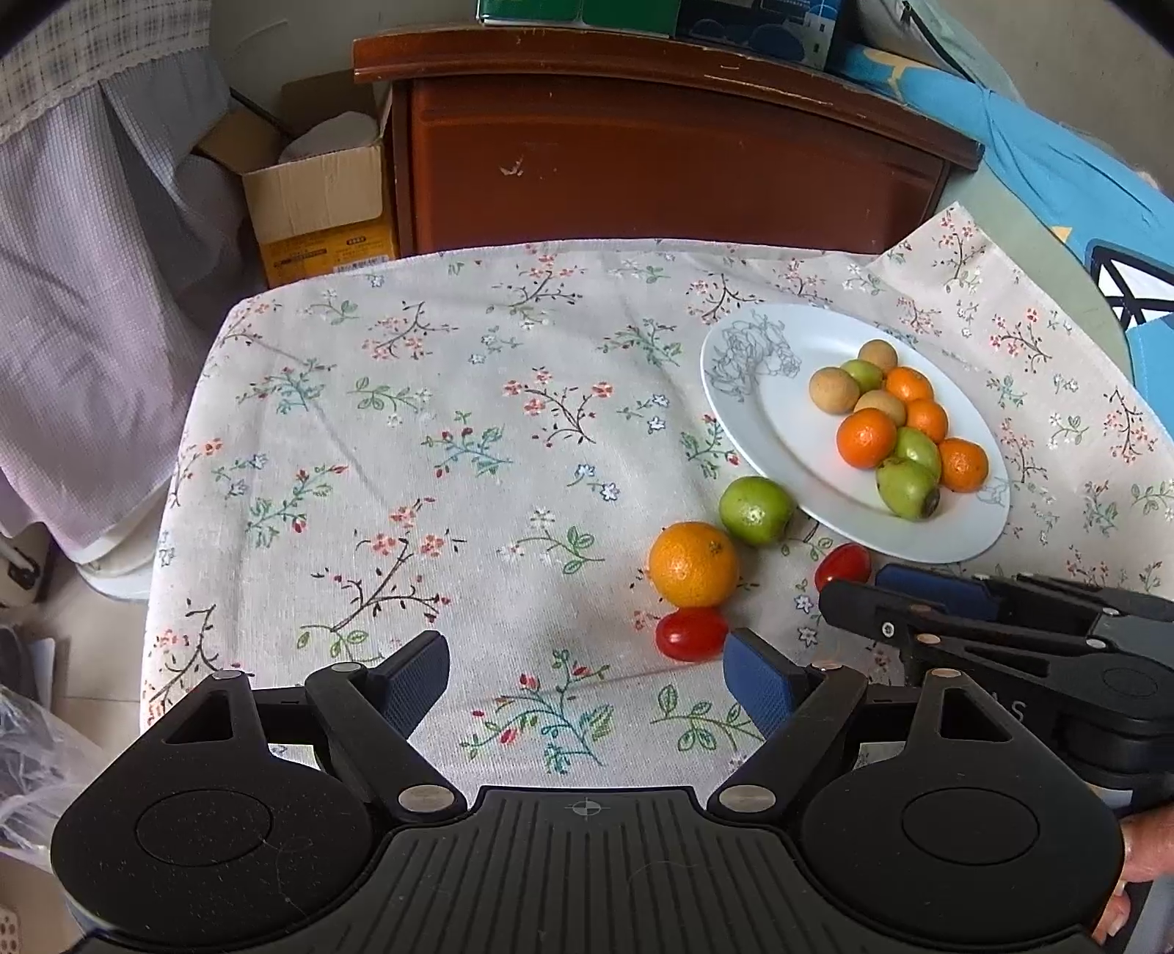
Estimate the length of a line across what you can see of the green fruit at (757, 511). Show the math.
True span ≈ 2.9 cm
Endpoints: (722, 494), (785, 525)
Span in the image = sqrt((785 - 722)^2 + (525 - 494)^2) = 70 px
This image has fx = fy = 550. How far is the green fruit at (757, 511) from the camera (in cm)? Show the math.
Distance from the camera = focal length * true span / span in the image = 550 * 2.9 / 70 = 22.8 cm
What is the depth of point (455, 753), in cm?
16.7
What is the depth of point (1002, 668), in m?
0.110
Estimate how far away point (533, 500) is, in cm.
23.7
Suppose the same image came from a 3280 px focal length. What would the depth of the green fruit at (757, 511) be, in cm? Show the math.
Distance from the camera = focal length * true span / span in the image = 3280 * 2.9 / 70 = 135.9 cm
